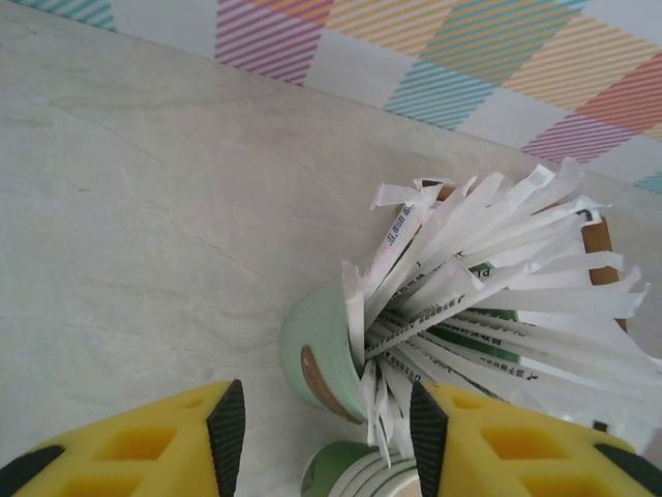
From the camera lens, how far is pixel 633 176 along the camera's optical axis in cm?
50.3

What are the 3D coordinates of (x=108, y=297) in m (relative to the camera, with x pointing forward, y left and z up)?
(0.307, 0.165, -0.036)

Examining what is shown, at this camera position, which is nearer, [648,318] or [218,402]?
[218,402]

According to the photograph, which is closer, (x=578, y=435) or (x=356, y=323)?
(x=578, y=435)

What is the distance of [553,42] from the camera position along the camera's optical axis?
0.331 meters

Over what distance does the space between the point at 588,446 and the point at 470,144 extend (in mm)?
437

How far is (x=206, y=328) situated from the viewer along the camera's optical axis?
12.69 inches

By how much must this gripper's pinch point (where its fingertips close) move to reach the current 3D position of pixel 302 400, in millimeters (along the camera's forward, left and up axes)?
(236, 19, -87)

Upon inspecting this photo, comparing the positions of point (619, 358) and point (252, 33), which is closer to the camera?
point (619, 358)

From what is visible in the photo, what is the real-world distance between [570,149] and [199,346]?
45.0cm

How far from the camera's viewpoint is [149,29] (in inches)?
14.17

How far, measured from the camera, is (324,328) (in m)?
0.228

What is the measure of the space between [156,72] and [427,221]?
31.8cm

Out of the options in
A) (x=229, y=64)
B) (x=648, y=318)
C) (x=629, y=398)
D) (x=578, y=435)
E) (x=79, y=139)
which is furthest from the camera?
(x=648, y=318)

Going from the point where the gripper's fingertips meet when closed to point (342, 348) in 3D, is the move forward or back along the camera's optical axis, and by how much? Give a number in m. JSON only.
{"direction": "forward", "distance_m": 0.100}

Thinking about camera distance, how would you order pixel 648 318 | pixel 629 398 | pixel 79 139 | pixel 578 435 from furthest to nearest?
pixel 648 318 → pixel 79 139 → pixel 629 398 → pixel 578 435

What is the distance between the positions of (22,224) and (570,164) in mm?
359

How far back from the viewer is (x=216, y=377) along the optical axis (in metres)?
0.315

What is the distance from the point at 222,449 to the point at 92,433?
2.3 centimetres

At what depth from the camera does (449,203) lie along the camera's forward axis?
162mm

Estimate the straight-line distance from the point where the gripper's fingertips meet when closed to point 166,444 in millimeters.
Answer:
36

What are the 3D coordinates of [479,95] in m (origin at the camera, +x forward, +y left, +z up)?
(0.398, -0.152, 0.152)

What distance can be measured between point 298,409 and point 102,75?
331 millimetres

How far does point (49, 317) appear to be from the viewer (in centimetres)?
29.2

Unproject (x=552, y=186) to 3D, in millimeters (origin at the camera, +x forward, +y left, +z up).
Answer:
(175, -99, 27)

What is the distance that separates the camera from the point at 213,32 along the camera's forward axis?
1.169 ft

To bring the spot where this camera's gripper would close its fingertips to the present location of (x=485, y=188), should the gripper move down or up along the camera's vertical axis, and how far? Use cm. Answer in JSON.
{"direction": "up", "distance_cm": 6.1}
